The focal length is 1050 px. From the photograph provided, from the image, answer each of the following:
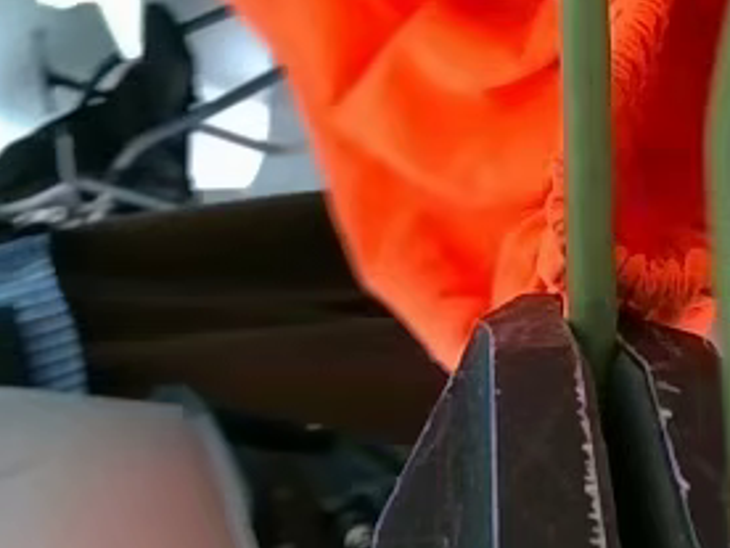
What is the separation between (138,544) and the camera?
0.321m

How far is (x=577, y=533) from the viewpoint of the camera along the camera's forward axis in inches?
2.34

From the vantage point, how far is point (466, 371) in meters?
0.075

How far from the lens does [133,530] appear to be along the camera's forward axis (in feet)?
1.062

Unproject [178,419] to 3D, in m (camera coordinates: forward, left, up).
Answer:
(0.382, 0.065, -0.051)

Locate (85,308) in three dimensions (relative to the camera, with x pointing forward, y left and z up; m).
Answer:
(0.869, 0.218, -0.027)

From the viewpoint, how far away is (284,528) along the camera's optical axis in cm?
36.1

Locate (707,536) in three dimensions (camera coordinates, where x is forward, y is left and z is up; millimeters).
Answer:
(59, -20, -15)

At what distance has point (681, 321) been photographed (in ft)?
0.279

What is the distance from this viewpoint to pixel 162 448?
36.0 cm

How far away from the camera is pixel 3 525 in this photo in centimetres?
31.2

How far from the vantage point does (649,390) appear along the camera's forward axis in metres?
0.068
